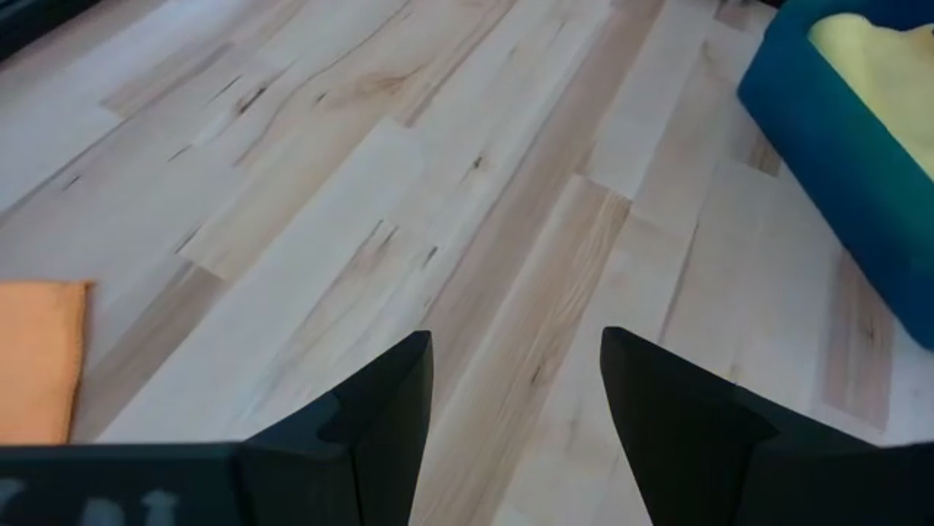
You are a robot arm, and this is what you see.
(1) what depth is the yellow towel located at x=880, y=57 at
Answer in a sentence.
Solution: The camera sees the yellow towel located at x=880, y=57 at a depth of 33.1 cm.
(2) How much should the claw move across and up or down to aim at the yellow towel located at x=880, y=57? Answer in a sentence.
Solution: In the plane at right angles to the fingers, the tool must move to align with the yellow towel located at x=880, y=57 by 27.8 cm right and 8.2 cm up.
